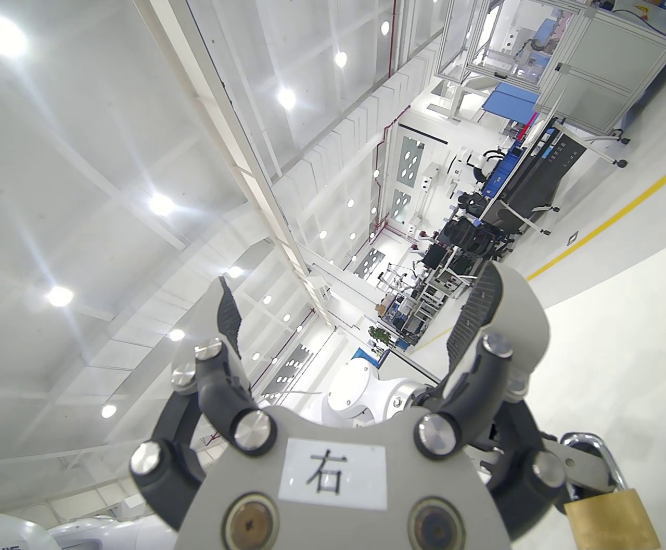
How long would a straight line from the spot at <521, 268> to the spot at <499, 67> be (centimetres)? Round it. approx. 231cm
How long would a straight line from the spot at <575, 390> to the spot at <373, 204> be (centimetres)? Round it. approx. 694cm
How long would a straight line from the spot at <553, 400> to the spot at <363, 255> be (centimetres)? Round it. approx. 657cm
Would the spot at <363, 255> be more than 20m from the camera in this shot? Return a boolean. false
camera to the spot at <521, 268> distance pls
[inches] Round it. approx. 121in
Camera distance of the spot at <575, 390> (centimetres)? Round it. approx. 31cm
